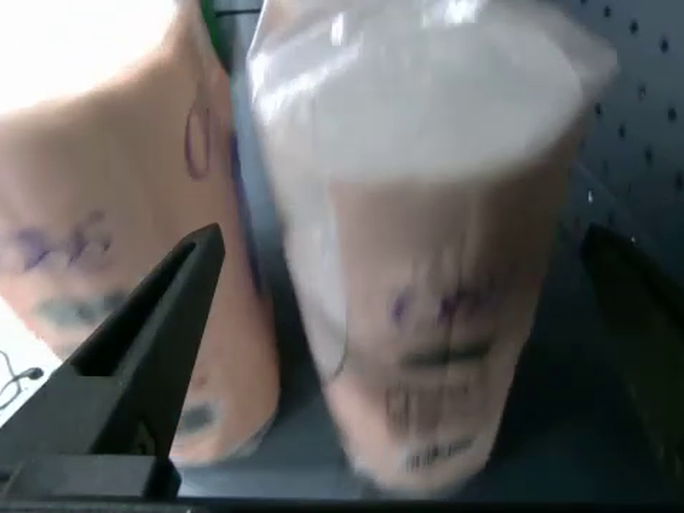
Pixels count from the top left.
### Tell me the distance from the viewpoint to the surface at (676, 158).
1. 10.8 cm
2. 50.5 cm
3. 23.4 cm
3. 23.4 cm

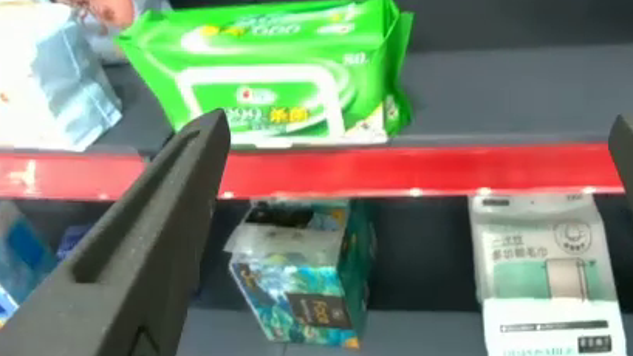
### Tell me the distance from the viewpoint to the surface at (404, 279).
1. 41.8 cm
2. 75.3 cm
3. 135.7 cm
2. 75.3 cm

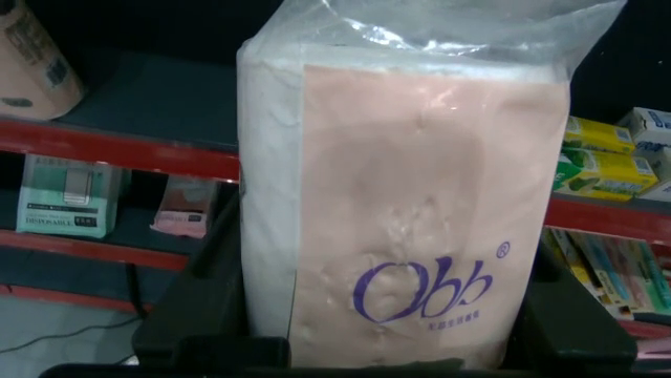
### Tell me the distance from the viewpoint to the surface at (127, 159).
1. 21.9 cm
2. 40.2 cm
2. 40.2 cm

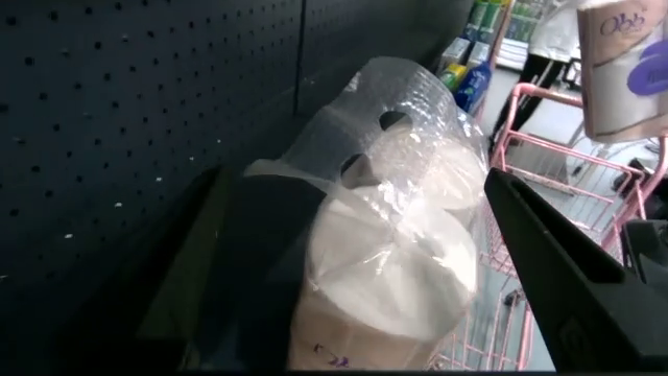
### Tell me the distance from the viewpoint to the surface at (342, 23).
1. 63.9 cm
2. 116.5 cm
1. 63.9 cm

